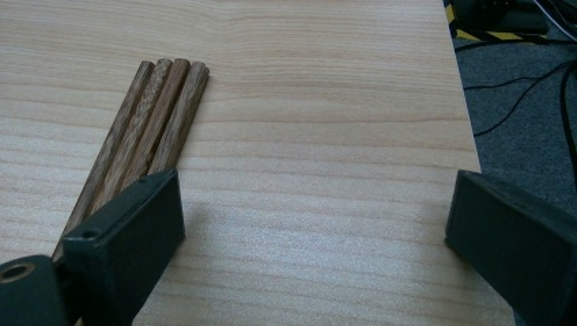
Depth estimate for the point at column 459, row 204, please. Tell me briefly.
About 80 mm from the camera.
Depth estimate for the point at column 459, row 250, please. Tell me briefly.
About 88 mm from the camera.
Depth estimate for the point at column 357, row 234, please. Tell me briefly.
About 99 mm from the camera.
Depth estimate for the point at column 335, row 189, please. Tell me briefly.
About 107 mm from the camera.
Depth estimate for the point at column 249, row 247, please. Tell me briefly.
About 97 mm from the camera.
